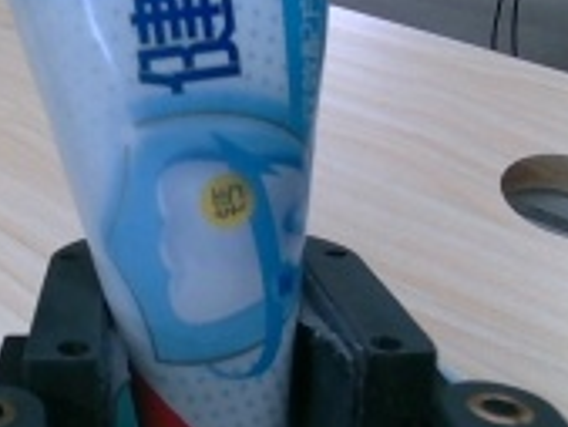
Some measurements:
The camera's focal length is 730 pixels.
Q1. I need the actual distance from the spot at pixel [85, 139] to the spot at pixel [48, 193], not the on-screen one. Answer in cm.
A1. roughly 23.2 cm

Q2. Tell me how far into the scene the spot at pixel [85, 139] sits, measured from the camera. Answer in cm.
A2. I'd say 7.4 cm.

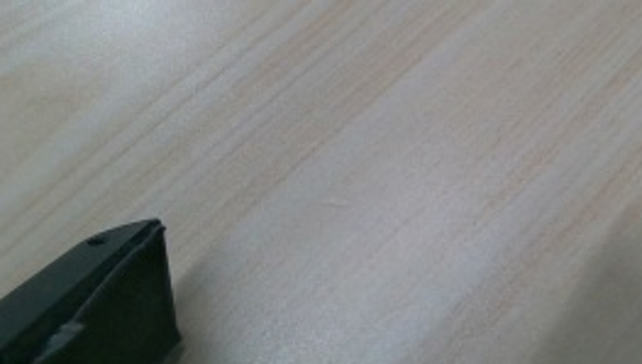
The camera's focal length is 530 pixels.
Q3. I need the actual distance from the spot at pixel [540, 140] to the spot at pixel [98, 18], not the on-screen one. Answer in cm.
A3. roughly 11.7 cm

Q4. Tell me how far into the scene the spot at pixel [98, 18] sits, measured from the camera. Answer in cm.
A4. I'd say 14.8 cm.

